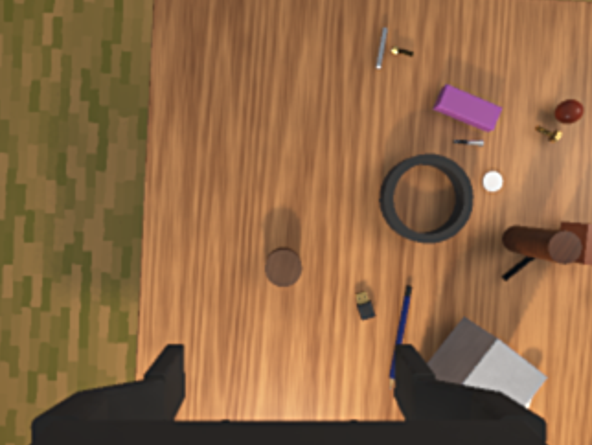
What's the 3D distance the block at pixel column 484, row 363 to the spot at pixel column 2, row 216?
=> 124.2 cm
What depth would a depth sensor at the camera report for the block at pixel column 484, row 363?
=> 39.8 cm
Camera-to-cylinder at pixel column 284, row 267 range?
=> 43.9 cm
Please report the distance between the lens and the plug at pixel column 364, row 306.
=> 45.8 cm
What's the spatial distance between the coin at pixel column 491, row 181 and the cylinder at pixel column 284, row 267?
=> 25.2 cm
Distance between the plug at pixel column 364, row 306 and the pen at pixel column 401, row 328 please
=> 4.9 cm
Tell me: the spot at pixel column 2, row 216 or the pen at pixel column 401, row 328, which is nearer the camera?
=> the pen at pixel column 401, row 328
